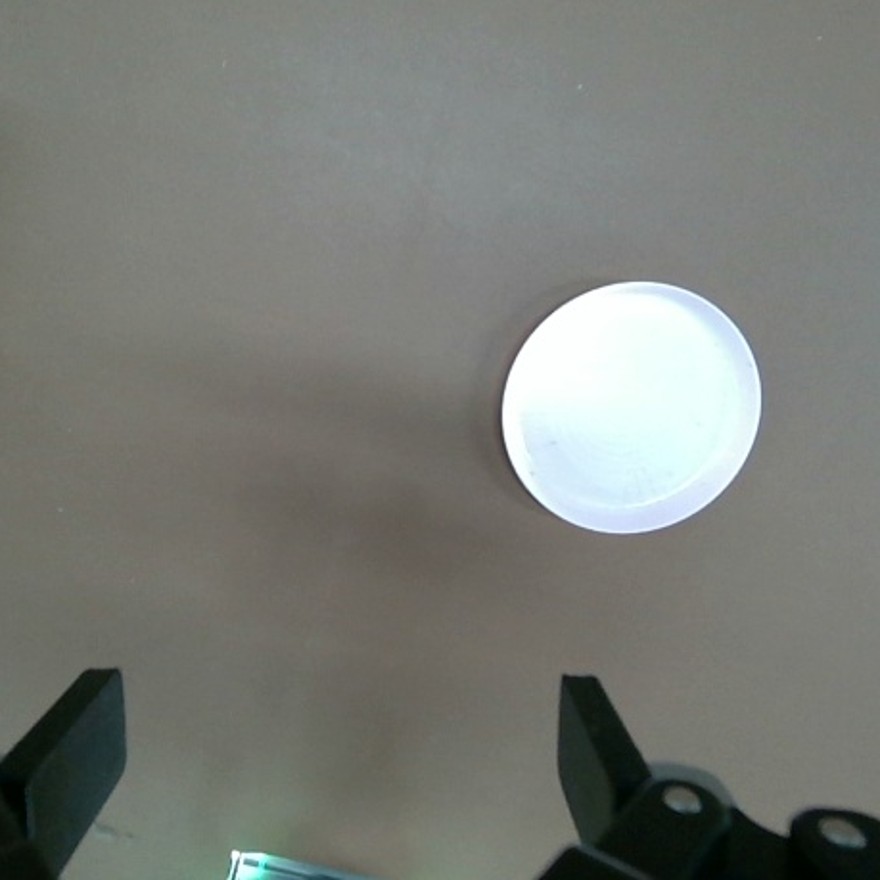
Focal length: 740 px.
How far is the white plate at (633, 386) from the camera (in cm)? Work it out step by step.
True size: about 18.7 cm
Edges: (503, 407), (760, 407)
Size in pixels = 760 - 503 = 257 px
Depth = focal length * true size / size in pixels = 740 * 18.7 / 257 = 53.8 cm
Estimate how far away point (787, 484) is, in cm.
56.2
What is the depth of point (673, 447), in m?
0.55
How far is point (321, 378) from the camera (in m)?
0.55
